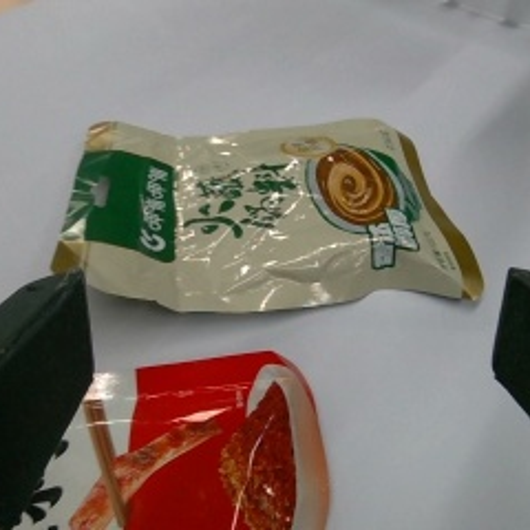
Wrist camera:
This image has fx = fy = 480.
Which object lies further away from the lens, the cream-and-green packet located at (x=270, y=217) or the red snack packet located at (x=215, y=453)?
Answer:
Probably the cream-and-green packet.
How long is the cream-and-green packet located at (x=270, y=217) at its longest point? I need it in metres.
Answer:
around 0.175 metres
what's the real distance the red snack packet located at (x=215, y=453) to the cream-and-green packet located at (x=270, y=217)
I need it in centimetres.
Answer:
They're about 11.2 centimetres apart.
